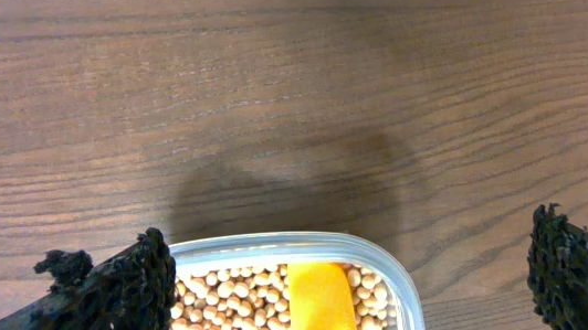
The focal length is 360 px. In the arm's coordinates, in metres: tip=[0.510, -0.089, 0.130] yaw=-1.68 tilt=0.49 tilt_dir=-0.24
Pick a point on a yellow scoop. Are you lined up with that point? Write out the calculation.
Yellow scoop: pixel (319, 291)
Where the gripper would land: (326, 195)
Offset right in the picture ~ -0.004 m
Offset up in the picture ~ -0.039 m
Picture right, in the arm's axes = (cos(yaw), sin(yaw)) = (cos(-1.68), sin(-1.68)) = (-0.109, -0.994)
Picture up, in the arm's axes = (-sin(yaw), cos(yaw)) = (0.994, -0.109)
Move = offset right * picture right + offset up * picture up = -0.004 * (-0.109, -0.994) + (-0.039) * (0.994, -0.109) = (-0.038, 0.008) m
New position = tip + move = (0.510, -0.089) + (-0.038, 0.008) = (0.472, -0.081) m
Length of the move = sqrt((-0.038)**2 + 0.008**2) = 0.039 m
Lined up (within 0.02 m)? 0.039 >= 0.02, so no
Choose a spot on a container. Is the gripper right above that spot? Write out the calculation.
Container: pixel (279, 247)
Where the gripper would land: (326, 195)
Offset right in the picture ~ -0.024 m
Offset up in the picture ~ -0.015 m
Picture right, in the arm's axes = (cos(yaw), sin(yaw)) = (cos(-1.68), sin(-1.68)) = (-0.109, -0.994)
Picture up, in the arm's axes = (-sin(yaw), cos(yaw)) = (0.994, -0.109)
Move = offset right * picture right + offset up * picture up = -0.024 * (-0.109, -0.994) + (-0.015) * (0.994, -0.109) = (-0.012, 0.025) m
New position = tip + move = (0.510, -0.089) + (-0.012, 0.025) = (0.498, -0.064) m
Length of the move = sqrt((-0.012)**2 + 0.025**2) = 0.028 m
Lined up (within 0.02 m)? 0.028 >= 0.02, so no
